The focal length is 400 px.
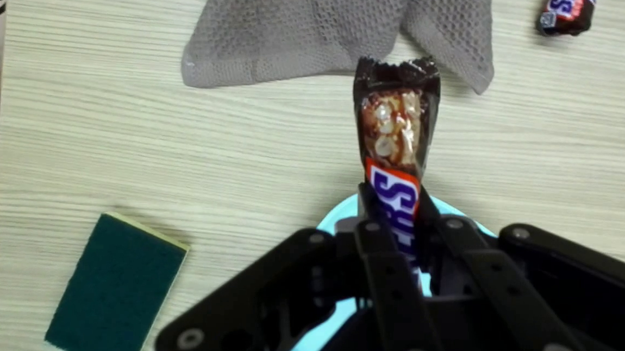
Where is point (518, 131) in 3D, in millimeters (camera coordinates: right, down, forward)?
(164, -35, 313)

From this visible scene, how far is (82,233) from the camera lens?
32.0cm

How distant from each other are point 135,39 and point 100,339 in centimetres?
23.2

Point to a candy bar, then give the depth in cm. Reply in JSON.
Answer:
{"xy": [392, 127], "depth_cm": 14.3}

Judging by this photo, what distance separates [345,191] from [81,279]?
8.35 inches

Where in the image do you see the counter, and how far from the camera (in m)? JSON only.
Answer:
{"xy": [131, 139], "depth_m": 0.313}

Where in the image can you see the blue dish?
(342,210)

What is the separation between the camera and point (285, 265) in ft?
0.35

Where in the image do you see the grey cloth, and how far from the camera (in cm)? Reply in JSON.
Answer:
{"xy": [294, 30], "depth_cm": 30.1}

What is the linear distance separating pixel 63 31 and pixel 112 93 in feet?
0.19

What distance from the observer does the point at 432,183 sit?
1.042ft

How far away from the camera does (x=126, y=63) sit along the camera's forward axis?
306mm

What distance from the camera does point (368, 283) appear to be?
9.2 centimetres

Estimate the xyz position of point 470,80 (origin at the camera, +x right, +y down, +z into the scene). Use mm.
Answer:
(114, -69, 283)

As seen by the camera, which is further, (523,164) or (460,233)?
(523,164)

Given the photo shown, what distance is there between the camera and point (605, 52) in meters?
0.30

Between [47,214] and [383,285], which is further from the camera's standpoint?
[47,214]

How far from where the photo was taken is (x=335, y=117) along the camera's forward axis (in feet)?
1.02

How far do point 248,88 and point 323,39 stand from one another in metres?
0.07

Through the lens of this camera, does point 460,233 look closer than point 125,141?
Yes

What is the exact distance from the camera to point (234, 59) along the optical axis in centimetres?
30.0
